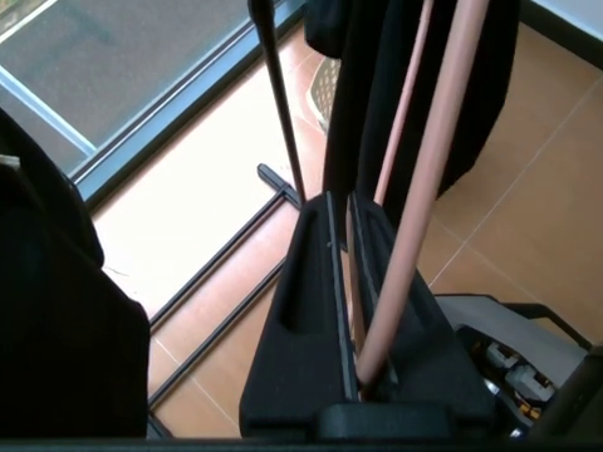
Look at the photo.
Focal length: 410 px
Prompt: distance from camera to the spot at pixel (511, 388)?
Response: around 99.9 cm

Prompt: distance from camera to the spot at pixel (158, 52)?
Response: around 129.4 cm

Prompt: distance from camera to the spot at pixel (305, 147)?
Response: around 145.9 cm

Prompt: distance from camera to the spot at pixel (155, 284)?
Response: around 135.2 cm

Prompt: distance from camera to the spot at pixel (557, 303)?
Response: around 117.4 cm

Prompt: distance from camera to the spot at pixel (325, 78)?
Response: around 122.0 cm

